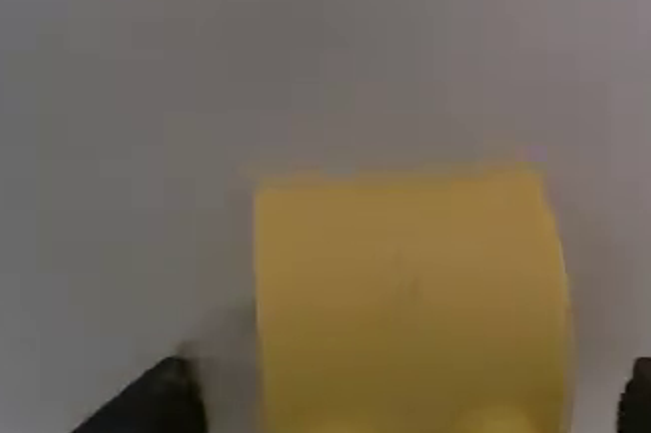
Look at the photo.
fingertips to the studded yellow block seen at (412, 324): 1.0 inches
